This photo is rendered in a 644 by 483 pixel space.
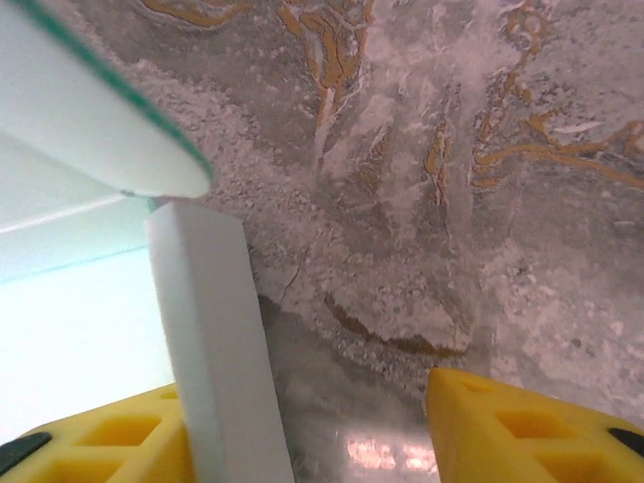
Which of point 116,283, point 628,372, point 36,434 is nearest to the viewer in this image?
point 36,434

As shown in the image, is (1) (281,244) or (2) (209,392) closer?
(2) (209,392)

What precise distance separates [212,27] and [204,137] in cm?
3.2

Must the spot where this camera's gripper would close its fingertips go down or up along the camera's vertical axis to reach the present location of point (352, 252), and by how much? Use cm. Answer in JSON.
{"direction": "up", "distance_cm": 3.3}

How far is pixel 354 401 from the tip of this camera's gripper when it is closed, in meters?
0.02

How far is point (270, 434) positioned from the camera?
0.09 m

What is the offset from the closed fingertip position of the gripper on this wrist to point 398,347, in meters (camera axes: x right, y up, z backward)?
(0.020, 0.007, -0.014)

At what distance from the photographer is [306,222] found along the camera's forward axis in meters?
0.11

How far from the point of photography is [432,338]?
0.346ft

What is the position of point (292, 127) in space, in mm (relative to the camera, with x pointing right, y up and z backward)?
(-9, 32, -110)

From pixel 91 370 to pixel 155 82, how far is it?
0.295 ft

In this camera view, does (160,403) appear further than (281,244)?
No

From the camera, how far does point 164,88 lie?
0.384 feet

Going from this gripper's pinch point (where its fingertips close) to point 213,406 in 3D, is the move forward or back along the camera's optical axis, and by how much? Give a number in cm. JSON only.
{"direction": "back", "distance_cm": 2.4}

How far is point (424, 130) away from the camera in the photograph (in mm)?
104

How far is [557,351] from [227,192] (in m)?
0.10

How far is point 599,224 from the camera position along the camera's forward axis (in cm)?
9.7

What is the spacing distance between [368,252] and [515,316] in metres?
0.04

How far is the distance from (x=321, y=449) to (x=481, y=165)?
0.296ft

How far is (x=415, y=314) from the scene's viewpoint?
0.11 metres

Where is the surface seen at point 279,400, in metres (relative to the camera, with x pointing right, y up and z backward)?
(-0.013, -0.046, -0.114)

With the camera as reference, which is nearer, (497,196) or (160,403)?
(160,403)

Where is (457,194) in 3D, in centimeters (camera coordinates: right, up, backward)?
(3.5, 1.2, -10.3)

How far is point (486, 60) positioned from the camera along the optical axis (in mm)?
100

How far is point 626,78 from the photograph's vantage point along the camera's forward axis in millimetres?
95

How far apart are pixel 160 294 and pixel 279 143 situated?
5.9 centimetres

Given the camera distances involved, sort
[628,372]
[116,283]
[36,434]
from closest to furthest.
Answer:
[36,434]
[628,372]
[116,283]
